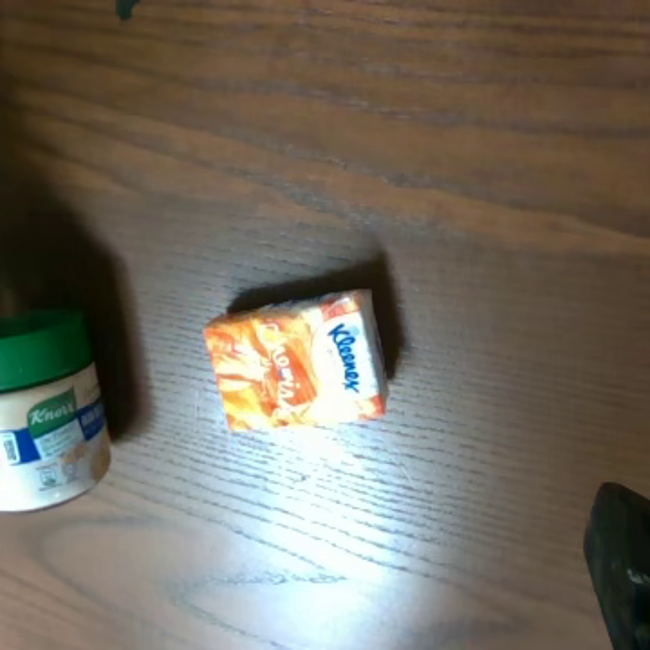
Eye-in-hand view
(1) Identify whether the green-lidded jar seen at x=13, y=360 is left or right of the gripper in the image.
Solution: left
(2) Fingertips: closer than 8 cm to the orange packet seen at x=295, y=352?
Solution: No.
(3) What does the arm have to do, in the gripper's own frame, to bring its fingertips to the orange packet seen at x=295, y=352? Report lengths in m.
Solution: 0.004 to the right, 0.043 down, 0.147 forward
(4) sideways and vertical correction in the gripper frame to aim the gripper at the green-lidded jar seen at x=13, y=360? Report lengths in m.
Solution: 0.117 to the left, 0.048 down
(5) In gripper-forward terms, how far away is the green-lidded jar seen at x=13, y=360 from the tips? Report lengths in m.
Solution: 0.149
